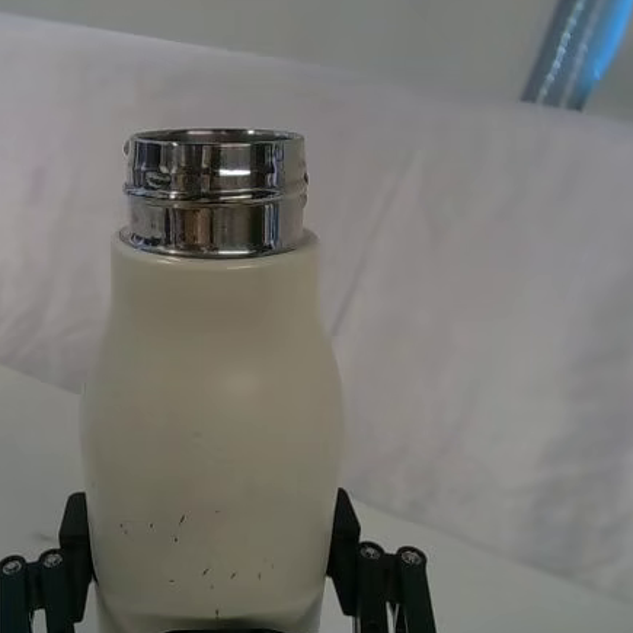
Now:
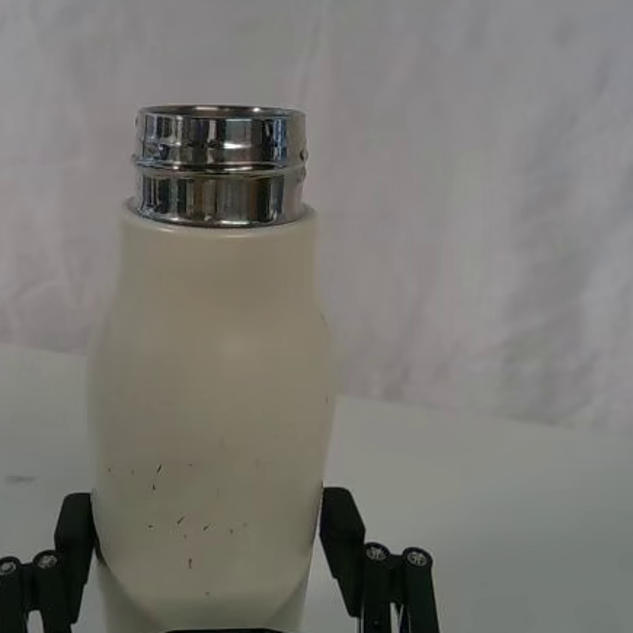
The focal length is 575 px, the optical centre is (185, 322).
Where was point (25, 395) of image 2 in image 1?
[59, 443]
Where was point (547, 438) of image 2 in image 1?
[571, 598]
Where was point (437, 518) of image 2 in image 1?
out of view
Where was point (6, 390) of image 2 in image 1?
[41, 434]
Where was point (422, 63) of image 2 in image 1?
[507, 202]
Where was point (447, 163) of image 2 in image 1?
[513, 300]
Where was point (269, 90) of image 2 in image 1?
[351, 196]
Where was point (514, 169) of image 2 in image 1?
[580, 320]
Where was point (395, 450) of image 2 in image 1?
hidden
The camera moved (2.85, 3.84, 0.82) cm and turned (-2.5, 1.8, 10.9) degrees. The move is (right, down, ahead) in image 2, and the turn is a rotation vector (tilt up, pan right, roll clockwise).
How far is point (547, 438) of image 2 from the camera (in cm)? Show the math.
In image 1: (571, 598)
Lens distortion: small
Corrected for the turn = (571, 598) rotated by (2.5, -1.8, -10.9) degrees = (580, 490)
Shift in y = 490 - 438 = 52 px
Pixels from centre = 490 - 322 = 168 px
Depth = (focal length × move down - pixels from centre × move ahead) / shift = (575 × 3.84 - 168 × 0.82) / 52 = (2208 - 137.76) / 52 = 2070.24 / 52 = 39.8 cm
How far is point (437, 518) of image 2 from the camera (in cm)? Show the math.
In image 1: out of view, so can't triangulate
Depth by eye ≈ 32.5 cm
